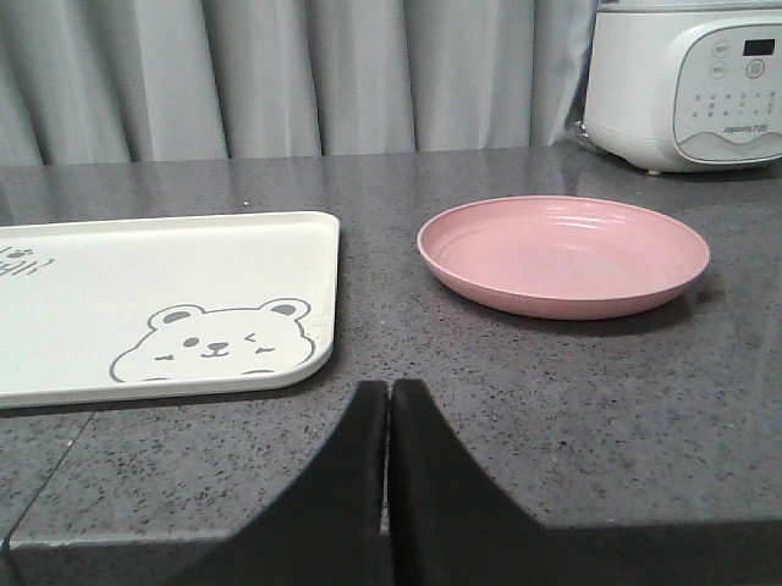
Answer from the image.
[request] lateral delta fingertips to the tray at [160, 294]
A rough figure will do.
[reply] Around 0.16 m left.
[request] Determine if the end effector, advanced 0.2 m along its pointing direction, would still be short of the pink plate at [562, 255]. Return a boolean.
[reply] true
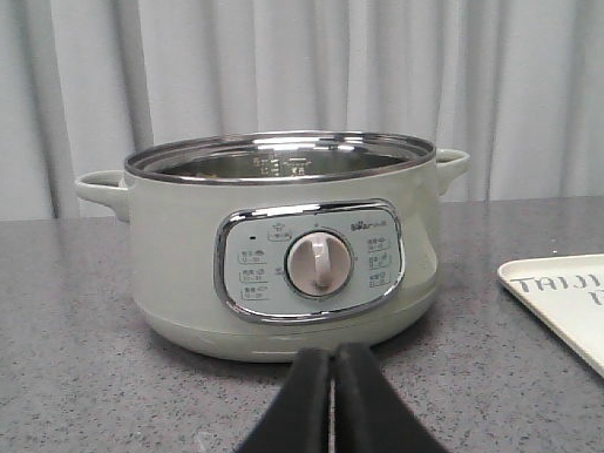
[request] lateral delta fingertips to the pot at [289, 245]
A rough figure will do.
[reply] Around 0.02 m left.
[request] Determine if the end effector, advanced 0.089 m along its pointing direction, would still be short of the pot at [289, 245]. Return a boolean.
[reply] true
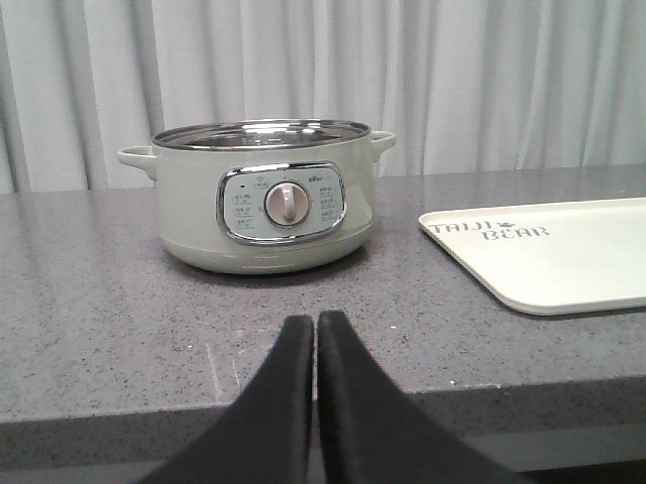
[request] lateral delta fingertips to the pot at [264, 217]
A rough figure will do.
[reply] Around 0.04 m left.
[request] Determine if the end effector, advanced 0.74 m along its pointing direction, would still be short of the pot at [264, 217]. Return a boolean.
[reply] false
